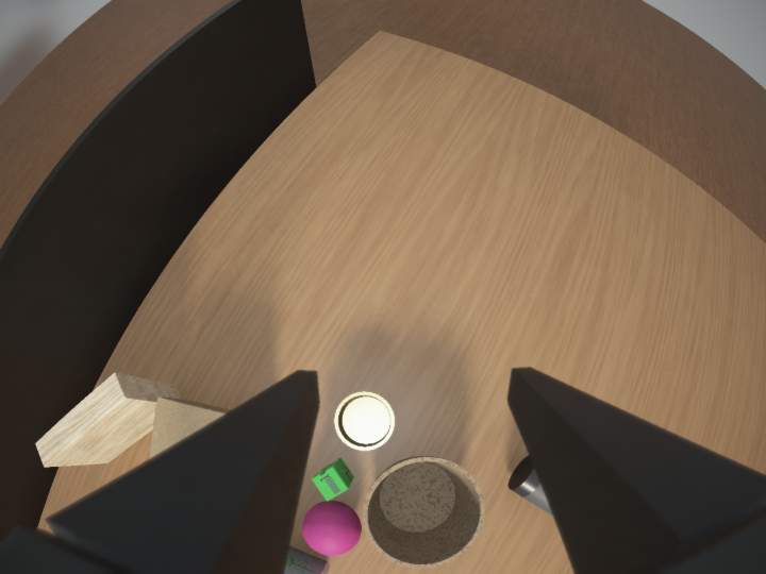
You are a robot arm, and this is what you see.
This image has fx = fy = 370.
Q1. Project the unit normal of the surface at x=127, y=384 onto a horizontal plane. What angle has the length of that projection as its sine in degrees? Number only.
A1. 90

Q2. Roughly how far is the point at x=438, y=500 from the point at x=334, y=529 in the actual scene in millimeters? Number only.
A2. 113

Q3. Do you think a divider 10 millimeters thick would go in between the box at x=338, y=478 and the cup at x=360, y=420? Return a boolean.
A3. True

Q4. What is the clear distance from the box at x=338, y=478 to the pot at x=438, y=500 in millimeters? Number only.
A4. 17

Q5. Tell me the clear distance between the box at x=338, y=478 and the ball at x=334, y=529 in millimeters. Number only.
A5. 8

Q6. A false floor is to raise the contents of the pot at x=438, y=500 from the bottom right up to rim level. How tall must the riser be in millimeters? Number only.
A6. 68

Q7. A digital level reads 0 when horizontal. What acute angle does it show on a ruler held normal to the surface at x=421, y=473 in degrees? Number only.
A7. 90

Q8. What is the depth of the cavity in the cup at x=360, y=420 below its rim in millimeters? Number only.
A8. 37

